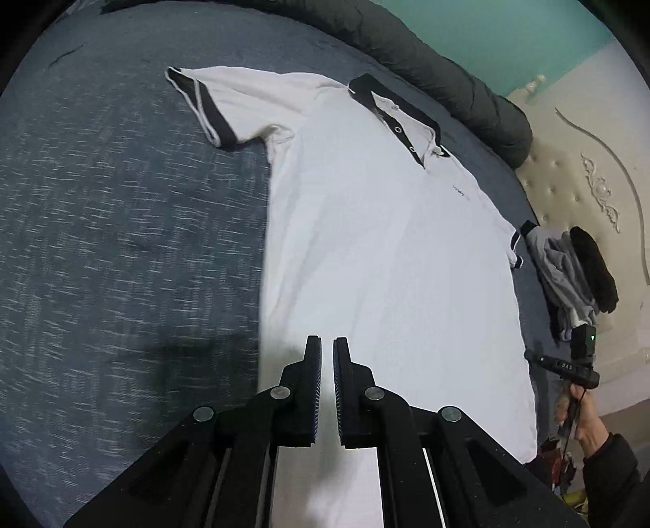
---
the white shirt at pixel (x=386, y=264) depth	22.3 cm.
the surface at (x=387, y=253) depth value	23.0 cm.
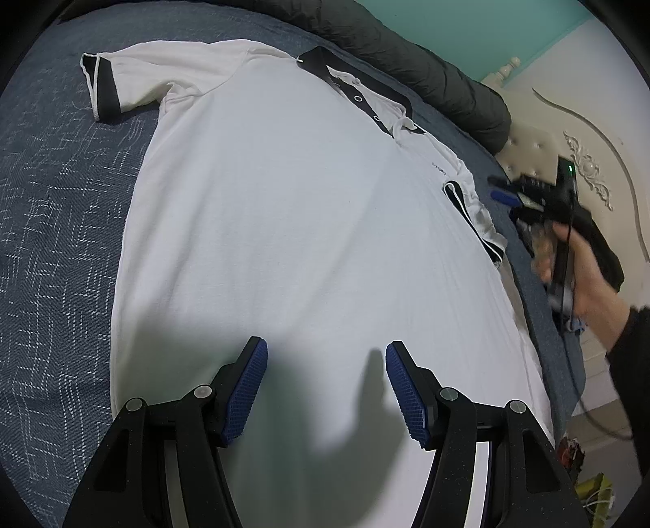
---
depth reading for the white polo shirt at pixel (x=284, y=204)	13.4 cm.
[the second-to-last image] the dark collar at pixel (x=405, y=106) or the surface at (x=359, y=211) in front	The surface at (x=359, y=211).
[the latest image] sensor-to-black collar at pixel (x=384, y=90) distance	36.3 cm.
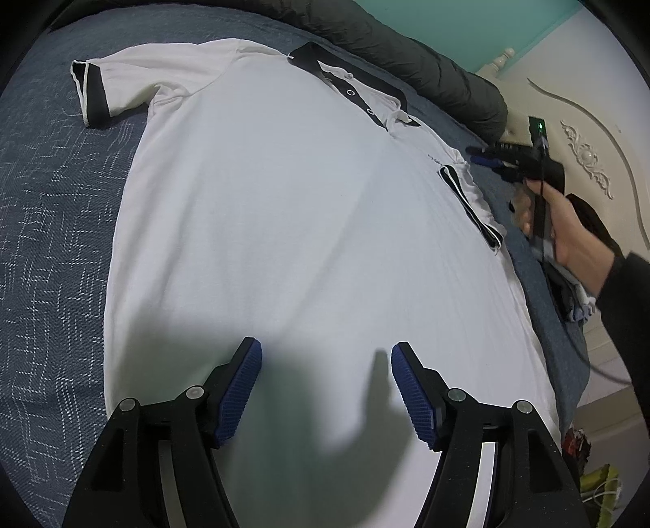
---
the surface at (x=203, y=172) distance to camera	11.2 cm.
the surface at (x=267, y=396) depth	9.2 cm.
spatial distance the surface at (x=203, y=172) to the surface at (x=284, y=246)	6.0 cm.
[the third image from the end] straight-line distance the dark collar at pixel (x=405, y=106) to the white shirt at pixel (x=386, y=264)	40.9 cm.
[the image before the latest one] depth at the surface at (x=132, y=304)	7.6 cm.
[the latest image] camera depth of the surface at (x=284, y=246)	12.3 cm.
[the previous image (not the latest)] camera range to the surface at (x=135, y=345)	7.2 cm.
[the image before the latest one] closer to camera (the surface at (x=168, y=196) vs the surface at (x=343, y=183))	The surface at (x=168, y=196).
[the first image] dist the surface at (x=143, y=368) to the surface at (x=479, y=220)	50.5 cm.
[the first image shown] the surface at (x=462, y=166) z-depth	45.7 cm.
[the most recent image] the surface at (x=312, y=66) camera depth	24.6 cm.
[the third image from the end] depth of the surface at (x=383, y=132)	32.2 cm.
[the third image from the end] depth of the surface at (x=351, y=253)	20.7 cm.
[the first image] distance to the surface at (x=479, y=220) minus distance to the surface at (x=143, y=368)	29.0 cm.
